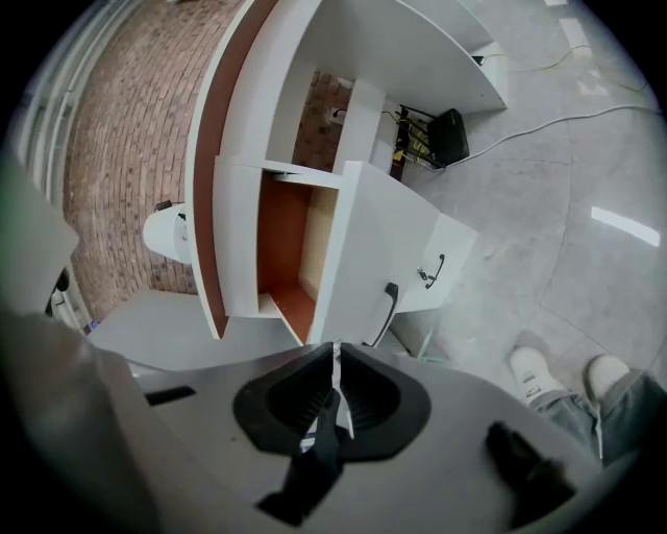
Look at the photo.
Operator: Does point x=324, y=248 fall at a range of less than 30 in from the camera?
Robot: yes
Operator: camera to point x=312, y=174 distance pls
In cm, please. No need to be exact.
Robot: 20
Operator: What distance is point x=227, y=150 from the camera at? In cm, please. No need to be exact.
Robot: 18
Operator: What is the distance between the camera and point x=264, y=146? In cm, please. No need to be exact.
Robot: 20
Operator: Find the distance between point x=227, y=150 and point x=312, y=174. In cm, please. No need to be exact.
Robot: 15
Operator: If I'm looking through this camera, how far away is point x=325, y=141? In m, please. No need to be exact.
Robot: 0.71
